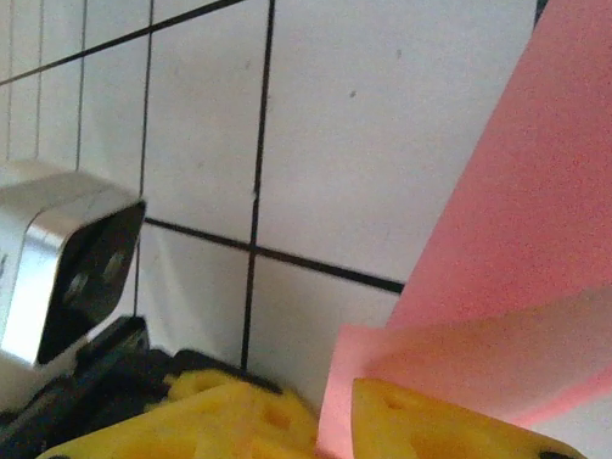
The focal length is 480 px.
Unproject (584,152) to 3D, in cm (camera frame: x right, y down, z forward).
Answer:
(6.0, -1.7, 10.6)

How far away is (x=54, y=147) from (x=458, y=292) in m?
0.344

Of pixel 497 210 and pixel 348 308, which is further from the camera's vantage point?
pixel 348 308

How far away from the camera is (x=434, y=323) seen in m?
0.132

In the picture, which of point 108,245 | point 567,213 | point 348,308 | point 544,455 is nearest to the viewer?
point 544,455

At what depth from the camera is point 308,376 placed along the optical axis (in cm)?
16.8

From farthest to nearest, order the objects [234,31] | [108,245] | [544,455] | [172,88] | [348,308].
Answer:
[172,88] → [234,31] → [348,308] → [108,245] → [544,455]

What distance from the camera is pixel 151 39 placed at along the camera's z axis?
24.9cm

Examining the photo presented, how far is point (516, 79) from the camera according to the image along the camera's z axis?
0.380 feet

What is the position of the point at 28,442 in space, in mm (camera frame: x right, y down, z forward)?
(-72, 55, 121)

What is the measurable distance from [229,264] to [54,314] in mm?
90

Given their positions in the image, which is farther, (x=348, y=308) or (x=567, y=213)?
(x=348, y=308)

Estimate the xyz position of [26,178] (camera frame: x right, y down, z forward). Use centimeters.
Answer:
(-7.4, -1.4, 12.4)

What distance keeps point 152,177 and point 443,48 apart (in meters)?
0.168

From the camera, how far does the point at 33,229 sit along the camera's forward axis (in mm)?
108

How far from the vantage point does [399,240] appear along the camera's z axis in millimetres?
141

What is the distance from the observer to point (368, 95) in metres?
0.148

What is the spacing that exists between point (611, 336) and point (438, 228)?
47mm

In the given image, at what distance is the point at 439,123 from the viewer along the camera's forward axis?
0.131 metres

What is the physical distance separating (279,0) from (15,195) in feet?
0.382

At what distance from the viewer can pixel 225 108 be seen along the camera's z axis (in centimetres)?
20.1

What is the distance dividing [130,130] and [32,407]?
0.169 m

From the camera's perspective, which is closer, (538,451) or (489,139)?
(538,451)
